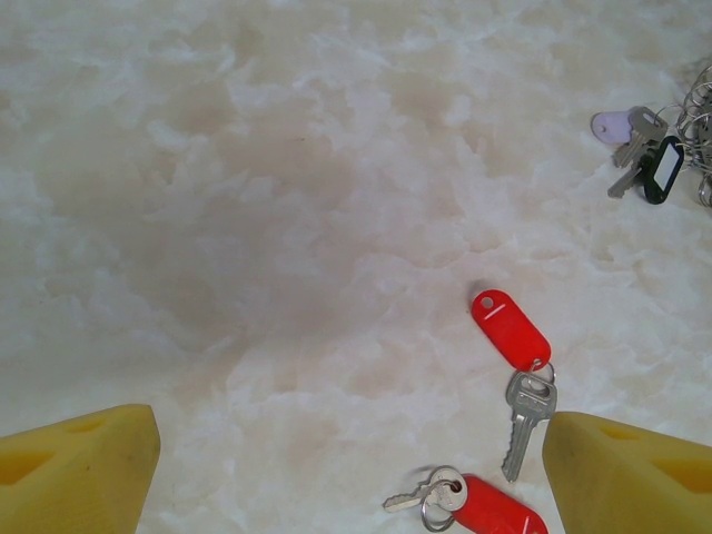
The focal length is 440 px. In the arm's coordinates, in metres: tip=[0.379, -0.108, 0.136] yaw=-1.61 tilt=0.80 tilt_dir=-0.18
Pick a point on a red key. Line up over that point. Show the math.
Red key: at (491, 512)
Where the gripper would land: (313, 425)
Gap right in the image ~ 0.083 m
Gap up in the image ~ -0.038 m
Image right, in the arm's axes = (cos(yaw), sin(yaw)) = (cos(-1.61), sin(-1.61)) = (-0.039, -0.999)
Image up, in the arm's axes = (-sin(yaw), cos(yaw)) = (0.999, -0.039)
Move = gap right * image right + gap up * image up = 0.083 * (-0.039, -0.999) + (-0.038) * (0.999, -0.039) = (-0.041, -0.081) m
New position = tip + move = (0.379, -0.108) + (-0.041, -0.081) = (0.338, -0.189) m
Distance to move = sqrt((-0.041)**2 + (-0.081)**2) = 0.091 m
Already lined up (within 0.02 m)? 0.091 >= 0.02, so no
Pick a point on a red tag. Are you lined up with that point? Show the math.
Red tag: at (497, 316)
Where the gripper would land: (313, 425)
Gap right in the image ~ 0.093 m
Gap up in the image ~ 0.054 m
Image right, in the arm's axes = (cos(yaw), sin(yaw)) = (cos(-1.61), sin(-1.61)) = (-0.039, -0.999)
Image up, in the arm's axes = (-sin(yaw), cos(yaw)) = (0.999, -0.039)
Move = gap right * image right + gap up * image up = 0.093 * (-0.039, -0.999) + 0.054 * (0.999, -0.039) = (0.050, -0.095) m
New position = tip + move = (0.379, -0.108) + (0.050, -0.095) = (0.429, -0.203) m
Distance to move = sqrt(0.050**2 + (-0.095)**2) = 0.107 m
Lined up (within 0.02 m)? 0.107 >= 0.02, so no
